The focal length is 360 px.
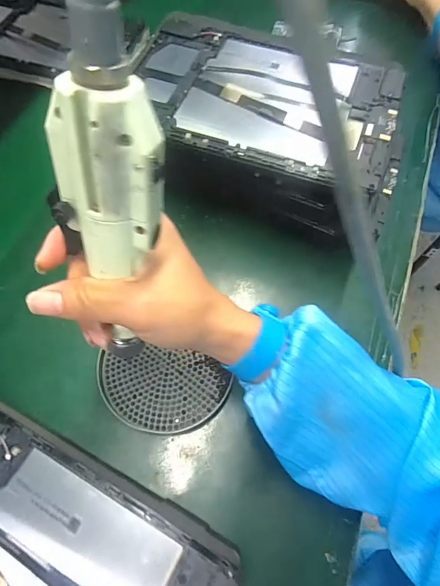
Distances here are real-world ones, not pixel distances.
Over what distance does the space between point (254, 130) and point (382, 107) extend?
11.3 centimetres

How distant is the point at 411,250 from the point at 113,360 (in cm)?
32.1

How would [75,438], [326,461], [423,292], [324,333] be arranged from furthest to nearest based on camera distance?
[423,292], [75,438], [326,461], [324,333]

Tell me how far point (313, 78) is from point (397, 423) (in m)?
0.296

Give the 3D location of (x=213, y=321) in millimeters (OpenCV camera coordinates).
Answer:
(-4, 16, 207)

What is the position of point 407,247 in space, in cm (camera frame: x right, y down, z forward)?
(19.8, -4.7, 37.7)

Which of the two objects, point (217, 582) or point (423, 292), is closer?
point (217, 582)

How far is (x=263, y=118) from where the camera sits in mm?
311

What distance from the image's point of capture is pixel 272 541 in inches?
10.62

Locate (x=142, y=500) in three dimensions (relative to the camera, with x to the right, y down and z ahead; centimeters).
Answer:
(-5.5, 14.8, 25.5)

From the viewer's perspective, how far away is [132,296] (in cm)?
17.9

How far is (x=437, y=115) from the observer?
0.458 meters

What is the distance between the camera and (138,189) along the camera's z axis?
0.481 ft

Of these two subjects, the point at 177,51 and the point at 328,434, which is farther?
the point at 177,51

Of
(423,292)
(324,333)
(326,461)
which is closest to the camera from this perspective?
(324,333)

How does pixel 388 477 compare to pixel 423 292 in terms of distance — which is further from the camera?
pixel 423 292

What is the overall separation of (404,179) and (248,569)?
1.375 ft

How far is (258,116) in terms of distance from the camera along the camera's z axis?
0.311 metres

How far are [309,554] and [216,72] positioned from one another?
0.412m

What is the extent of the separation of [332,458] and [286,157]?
23.0 cm

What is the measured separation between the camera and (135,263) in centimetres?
18.2

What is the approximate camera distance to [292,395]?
216 mm

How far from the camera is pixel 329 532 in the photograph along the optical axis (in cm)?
26.9
